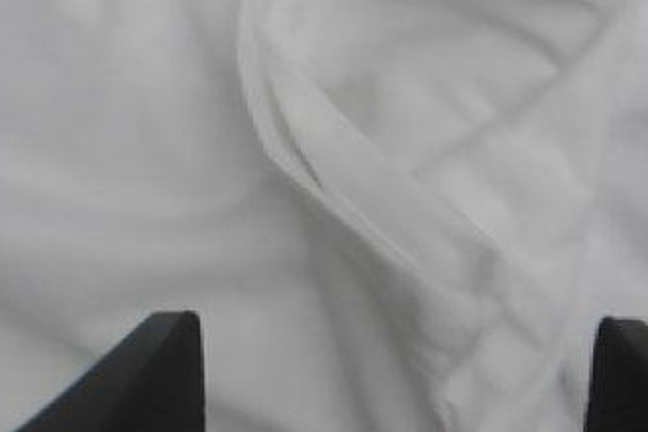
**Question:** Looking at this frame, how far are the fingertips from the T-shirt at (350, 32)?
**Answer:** 13 centimeters

